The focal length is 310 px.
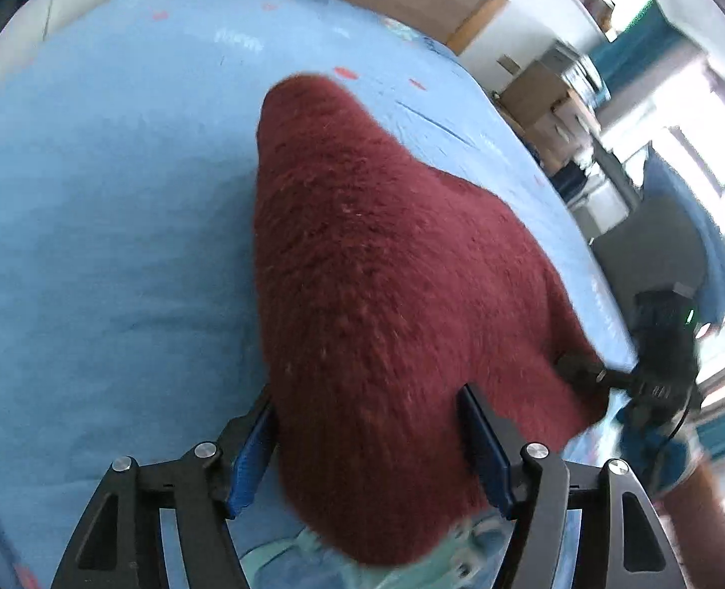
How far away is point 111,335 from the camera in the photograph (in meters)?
0.144

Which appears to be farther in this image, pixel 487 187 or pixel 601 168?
pixel 601 168

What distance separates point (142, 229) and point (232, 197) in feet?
0.261

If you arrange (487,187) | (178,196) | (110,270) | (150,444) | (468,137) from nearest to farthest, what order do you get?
(150,444) < (110,270) < (178,196) < (487,187) < (468,137)

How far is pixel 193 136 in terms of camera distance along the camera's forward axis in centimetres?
24.1

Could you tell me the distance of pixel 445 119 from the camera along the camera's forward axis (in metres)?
0.573

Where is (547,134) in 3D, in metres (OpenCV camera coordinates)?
(1.131, -1.008, 1.476)

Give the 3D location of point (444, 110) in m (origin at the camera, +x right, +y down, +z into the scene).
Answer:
(0.186, -0.432, 0.609)

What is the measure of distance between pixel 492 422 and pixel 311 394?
0.196 ft

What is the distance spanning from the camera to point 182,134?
23.6 cm

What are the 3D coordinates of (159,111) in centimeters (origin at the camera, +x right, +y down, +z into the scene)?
(-21.9, -20.1, 23.6)

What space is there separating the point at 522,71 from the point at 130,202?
224.7 centimetres

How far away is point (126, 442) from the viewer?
12.2 cm

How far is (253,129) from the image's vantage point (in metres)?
0.280

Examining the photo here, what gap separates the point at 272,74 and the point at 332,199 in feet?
1.288

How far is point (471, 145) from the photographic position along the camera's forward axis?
0.563m

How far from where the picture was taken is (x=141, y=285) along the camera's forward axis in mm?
167

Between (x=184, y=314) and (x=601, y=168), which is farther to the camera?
(x=601, y=168)

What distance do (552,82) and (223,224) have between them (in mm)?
2037

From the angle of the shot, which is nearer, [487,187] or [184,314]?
[184,314]

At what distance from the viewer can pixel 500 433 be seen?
8.0cm

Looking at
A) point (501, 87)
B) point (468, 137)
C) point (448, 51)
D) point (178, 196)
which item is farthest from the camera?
point (501, 87)

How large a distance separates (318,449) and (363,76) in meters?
0.629
